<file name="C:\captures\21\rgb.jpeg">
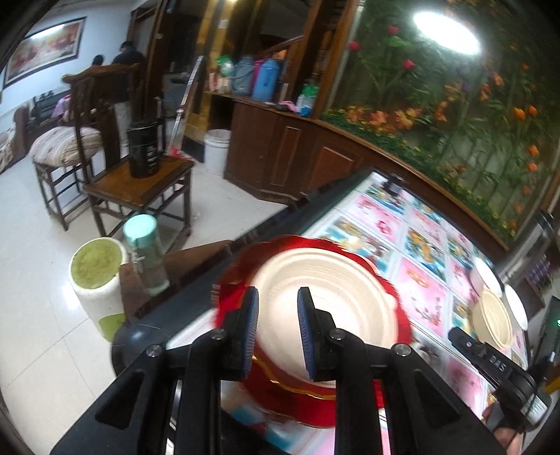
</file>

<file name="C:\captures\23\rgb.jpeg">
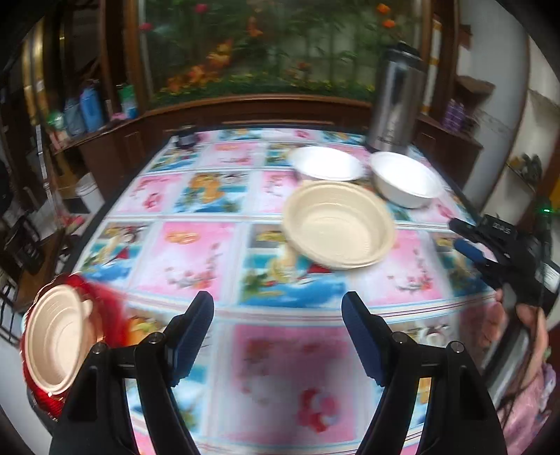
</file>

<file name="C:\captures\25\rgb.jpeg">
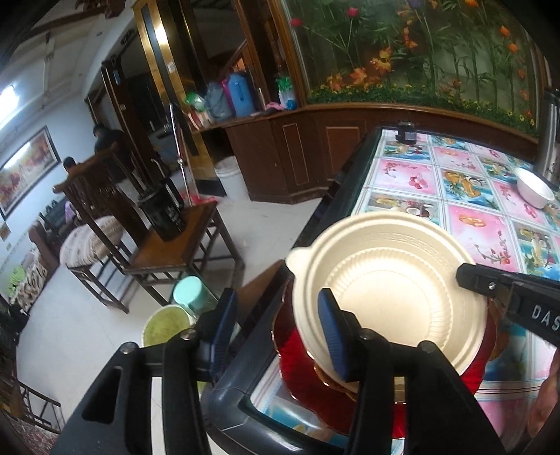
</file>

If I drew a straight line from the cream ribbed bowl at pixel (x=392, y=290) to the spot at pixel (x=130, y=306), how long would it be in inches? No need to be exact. ~66 inches
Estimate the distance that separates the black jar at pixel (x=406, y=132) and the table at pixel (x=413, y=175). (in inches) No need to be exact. Around 8 inches.
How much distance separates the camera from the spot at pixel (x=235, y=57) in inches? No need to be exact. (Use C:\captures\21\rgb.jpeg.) Close to 53 inches.
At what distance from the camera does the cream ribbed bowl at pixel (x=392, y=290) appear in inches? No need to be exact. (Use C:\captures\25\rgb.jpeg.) 6 inches.
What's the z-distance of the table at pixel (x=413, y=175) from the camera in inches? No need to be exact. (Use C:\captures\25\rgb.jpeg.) 14 inches, roughly.
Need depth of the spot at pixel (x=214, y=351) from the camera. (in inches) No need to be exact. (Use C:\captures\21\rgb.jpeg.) Somewhere near 3 inches.
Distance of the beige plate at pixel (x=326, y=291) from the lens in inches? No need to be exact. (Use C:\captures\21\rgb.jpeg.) Somewhere near 8 inches.
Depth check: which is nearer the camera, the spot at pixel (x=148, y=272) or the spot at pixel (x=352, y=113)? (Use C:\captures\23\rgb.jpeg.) That's the spot at pixel (x=148, y=272).
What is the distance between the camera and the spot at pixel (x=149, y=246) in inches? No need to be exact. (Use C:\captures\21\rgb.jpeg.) Maybe 13 inches.
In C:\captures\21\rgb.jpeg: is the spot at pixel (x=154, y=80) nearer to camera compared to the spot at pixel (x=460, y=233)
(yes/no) No.
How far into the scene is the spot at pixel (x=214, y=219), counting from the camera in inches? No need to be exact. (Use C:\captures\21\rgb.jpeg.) Roughly 54 inches.
